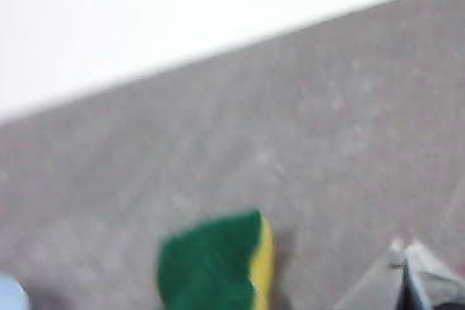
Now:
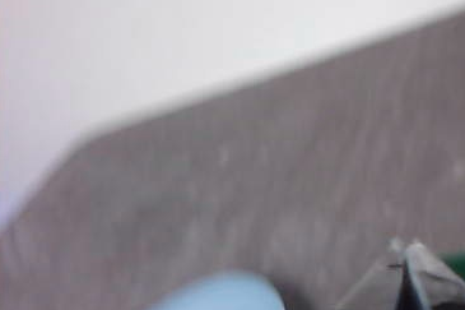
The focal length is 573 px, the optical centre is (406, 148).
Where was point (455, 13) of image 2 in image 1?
[281, 36]
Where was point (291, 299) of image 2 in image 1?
[46, 299]
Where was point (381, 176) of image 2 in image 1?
[179, 172]
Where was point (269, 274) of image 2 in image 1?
[24, 279]
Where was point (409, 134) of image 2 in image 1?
[216, 133]
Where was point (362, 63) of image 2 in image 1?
[179, 80]
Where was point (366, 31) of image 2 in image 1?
[188, 52]
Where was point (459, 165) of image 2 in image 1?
[263, 153]
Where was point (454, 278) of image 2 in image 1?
on the gripper
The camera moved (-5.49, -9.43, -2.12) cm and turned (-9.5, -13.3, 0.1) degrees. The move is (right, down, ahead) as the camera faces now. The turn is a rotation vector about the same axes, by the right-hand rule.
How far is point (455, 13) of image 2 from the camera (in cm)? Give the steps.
In image 1: (281, 36)
Lens distortion: small
Corrected for the turn = (281, 36) rotated by (9.5, 13.3, -0.1) degrees = (413, -63)
Disparity in y = -63 - 13 = -76 px
Pixels from centre = -63 - 148 = -211 px
Depth = (focal length * move down - pixels from centre * move ahead) / disparity = (573 * (-9.43) - (-211) * (-2.12)) / (-76) = (-5403.39 - 447.32) / (-76) = -5850.71 / (-76) = 77.0 cm
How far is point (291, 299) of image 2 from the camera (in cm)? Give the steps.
In image 1: (46, 299)
Lens distortion: small
Corrected for the turn = (46, 299) rotated by (9.5, 13.3, -0.1) degrees = (218, 191)
Disparity in y = 191 - 299 = -108 px
Pixels from centre = 191 - 148 = 43 px
Depth = (focal length * move down - pixels from centre * move ahead) / disparity = (573 * (-9.43) - 43 * (-2.12)) / (-108) = (-5403.39 - (-91.16)) / (-108) = -5312.23 / (-108) = 49.2 cm
